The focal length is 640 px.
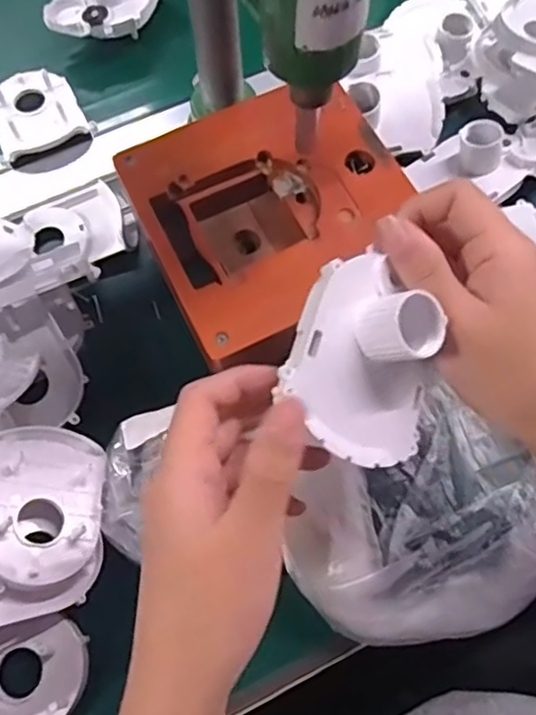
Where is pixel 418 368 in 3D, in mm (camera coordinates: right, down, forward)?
(66, 5, 284)

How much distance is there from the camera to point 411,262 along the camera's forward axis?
0.891 ft

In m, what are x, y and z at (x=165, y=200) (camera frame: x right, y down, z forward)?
(-0.060, -0.092, 0.379)

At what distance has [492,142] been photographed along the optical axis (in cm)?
42.6

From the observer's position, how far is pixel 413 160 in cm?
45.4

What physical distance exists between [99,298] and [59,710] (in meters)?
0.241

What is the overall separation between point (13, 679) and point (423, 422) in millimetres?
265

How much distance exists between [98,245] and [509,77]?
12.19 inches

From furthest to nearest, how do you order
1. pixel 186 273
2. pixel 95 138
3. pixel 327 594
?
pixel 95 138 > pixel 186 273 > pixel 327 594

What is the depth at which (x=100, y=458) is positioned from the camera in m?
0.371

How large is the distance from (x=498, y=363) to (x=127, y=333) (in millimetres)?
242

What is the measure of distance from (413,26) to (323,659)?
43.6 centimetres

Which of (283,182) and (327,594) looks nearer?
(327,594)

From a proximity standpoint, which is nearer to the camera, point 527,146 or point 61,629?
point 61,629

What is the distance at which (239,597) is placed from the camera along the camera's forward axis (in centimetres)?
23.2

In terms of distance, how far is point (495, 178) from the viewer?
16.92 inches

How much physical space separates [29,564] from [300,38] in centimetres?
27.8

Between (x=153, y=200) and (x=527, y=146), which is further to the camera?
(x=527, y=146)

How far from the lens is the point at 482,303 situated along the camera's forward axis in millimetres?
263

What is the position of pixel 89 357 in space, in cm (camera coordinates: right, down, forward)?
(-11.4, 0.0, 41.3)

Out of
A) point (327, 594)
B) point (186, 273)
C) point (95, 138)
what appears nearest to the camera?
point (327, 594)

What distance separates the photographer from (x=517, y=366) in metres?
0.267

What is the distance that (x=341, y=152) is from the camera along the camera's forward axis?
38.1cm
